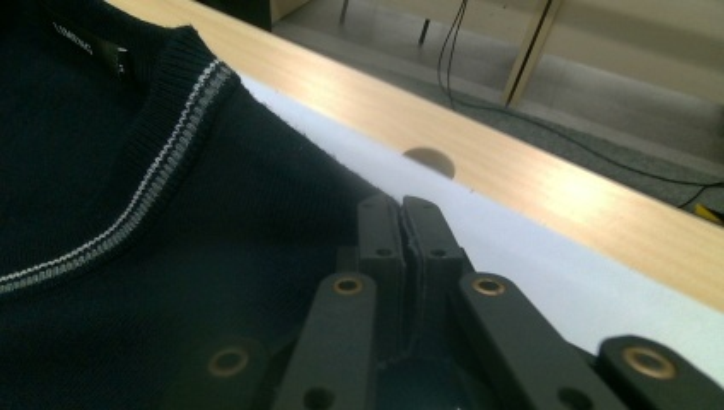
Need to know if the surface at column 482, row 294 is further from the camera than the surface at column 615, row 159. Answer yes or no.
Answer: no
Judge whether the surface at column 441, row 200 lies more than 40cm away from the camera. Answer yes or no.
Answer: no
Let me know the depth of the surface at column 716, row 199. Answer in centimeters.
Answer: around 117.3cm
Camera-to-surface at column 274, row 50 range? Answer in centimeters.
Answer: around 43.3cm
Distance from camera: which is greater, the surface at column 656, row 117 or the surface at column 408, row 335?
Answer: the surface at column 656, row 117
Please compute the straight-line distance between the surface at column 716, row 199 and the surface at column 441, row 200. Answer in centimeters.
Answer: around 140.0cm
